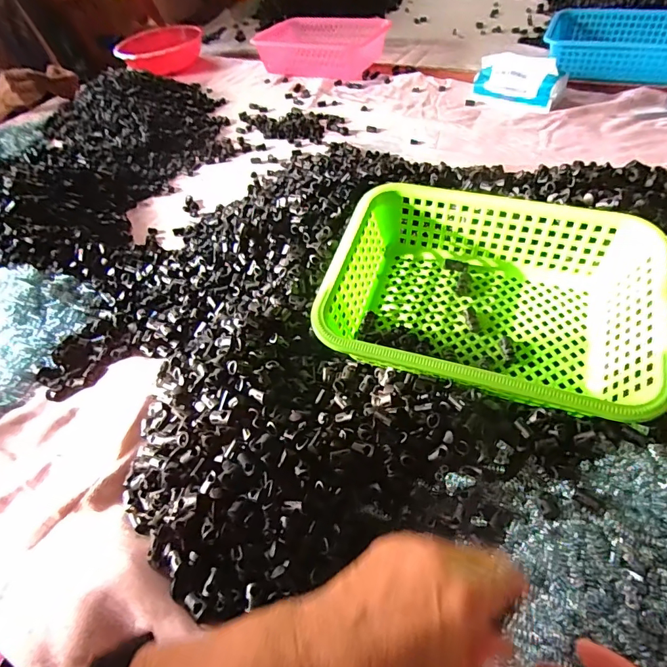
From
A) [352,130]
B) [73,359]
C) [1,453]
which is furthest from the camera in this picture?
[352,130]

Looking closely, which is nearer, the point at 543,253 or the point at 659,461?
the point at 659,461

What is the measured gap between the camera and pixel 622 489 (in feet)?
1.133

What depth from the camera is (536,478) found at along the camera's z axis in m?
0.361

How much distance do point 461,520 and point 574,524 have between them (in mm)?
83

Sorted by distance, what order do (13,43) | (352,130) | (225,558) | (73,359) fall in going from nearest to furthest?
1. (225,558)
2. (73,359)
3. (352,130)
4. (13,43)

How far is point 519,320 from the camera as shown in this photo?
461 millimetres

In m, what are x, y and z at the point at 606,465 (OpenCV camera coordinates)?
(0.229, 0.110, 0.360)

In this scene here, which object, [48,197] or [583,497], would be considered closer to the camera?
[583,497]

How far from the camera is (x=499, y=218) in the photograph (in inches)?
18.29

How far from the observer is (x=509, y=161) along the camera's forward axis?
2.447 ft

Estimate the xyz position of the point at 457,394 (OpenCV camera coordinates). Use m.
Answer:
(0.114, 0.056, 0.395)

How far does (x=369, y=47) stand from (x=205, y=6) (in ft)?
2.719

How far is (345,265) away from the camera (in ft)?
1.434

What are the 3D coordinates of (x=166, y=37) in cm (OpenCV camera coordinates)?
(-47.6, -84.5, 122.7)

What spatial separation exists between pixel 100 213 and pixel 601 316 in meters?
0.721

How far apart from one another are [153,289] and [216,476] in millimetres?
308

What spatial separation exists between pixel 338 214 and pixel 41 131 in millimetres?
855

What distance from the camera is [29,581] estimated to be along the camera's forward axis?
0.344 m

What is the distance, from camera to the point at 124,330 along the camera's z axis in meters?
0.528

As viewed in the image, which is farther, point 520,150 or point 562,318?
point 520,150

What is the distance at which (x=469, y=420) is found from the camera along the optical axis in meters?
0.376

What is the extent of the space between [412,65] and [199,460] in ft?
3.576
